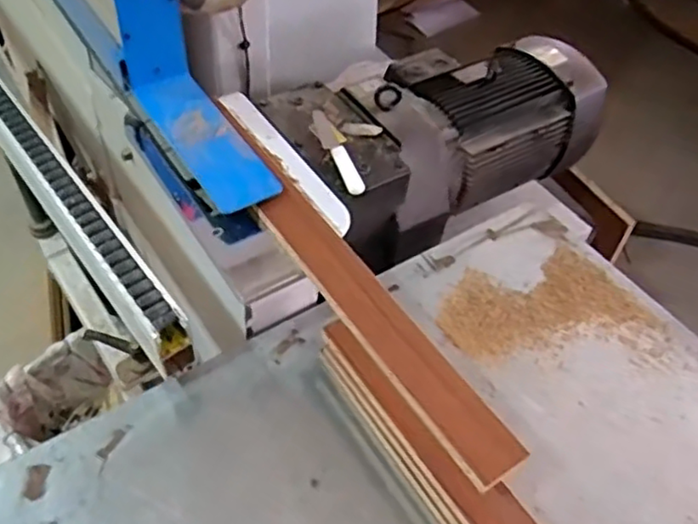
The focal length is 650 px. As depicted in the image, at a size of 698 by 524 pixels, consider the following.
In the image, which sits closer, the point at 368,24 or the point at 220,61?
the point at 220,61

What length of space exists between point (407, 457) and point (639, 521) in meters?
0.26

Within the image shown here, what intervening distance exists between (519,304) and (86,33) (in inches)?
30.53

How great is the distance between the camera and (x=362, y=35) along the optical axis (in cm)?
143.5

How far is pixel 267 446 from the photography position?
0.71 meters

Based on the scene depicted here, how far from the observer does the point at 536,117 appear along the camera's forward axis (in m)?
1.07

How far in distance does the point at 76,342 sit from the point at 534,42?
113.4 cm

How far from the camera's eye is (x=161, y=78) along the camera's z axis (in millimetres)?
872

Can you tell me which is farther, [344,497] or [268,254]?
[268,254]

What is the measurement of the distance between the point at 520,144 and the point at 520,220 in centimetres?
16.4

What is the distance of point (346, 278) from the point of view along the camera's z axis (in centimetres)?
68.6

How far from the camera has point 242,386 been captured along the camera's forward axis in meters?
0.75

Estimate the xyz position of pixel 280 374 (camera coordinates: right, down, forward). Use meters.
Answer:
(-0.083, 0.136, 0.775)

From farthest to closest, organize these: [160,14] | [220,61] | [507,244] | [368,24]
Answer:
1. [368,24]
2. [220,61]
3. [507,244]
4. [160,14]

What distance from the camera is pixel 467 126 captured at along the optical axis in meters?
1.02

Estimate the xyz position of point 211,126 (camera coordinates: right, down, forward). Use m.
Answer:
(-0.178, -0.176, 0.828)

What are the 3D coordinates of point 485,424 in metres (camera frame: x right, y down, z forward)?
(0.123, 0.147, 0.591)

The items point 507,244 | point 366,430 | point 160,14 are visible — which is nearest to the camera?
point 366,430

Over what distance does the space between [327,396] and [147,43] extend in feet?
1.66

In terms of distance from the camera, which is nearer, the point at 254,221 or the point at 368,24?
the point at 254,221

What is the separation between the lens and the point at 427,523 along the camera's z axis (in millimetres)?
667

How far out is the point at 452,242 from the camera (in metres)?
0.94

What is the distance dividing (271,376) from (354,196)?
254 mm
